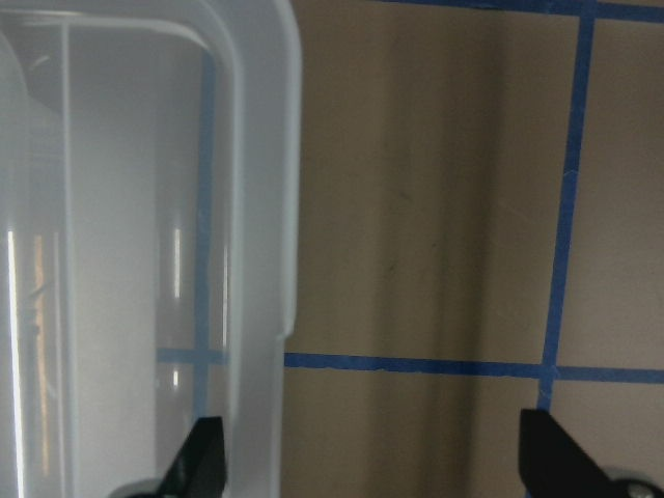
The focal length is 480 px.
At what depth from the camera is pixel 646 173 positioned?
319 millimetres

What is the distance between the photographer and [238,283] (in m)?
0.318

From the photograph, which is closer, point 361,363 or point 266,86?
point 266,86

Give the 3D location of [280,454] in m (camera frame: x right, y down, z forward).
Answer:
(-0.037, 0.143, 0.334)

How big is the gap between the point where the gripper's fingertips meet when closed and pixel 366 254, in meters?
0.168

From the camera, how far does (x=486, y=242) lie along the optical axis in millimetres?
321

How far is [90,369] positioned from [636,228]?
376 mm

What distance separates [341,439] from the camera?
33.4cm

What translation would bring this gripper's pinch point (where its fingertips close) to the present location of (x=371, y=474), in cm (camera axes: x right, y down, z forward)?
(1.5, 10.1, 17.9)

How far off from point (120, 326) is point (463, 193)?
24.1cm

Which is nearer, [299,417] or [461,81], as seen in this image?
[461,81]

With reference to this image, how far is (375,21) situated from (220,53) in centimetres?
9.8

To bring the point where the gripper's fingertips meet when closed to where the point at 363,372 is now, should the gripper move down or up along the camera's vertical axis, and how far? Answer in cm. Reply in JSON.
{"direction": "down", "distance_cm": 2.7}

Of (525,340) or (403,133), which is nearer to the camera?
(403,133)

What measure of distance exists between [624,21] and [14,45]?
1.247 feet

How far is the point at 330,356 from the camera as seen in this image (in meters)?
0.327

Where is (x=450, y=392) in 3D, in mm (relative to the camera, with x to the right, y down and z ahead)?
(80, 99, 333)

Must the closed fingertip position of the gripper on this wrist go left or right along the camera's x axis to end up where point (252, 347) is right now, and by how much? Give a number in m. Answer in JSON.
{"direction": "left", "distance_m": 0.066}

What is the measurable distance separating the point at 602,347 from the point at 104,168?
0.352 meters

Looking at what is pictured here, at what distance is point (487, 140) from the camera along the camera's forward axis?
313mm

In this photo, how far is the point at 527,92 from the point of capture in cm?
31.0

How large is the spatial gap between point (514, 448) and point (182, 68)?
0.339 meters

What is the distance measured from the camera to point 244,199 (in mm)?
311

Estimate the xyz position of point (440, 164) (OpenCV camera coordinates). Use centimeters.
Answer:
(6.9, -5.5, 31.3)

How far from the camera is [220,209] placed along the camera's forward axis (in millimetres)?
312
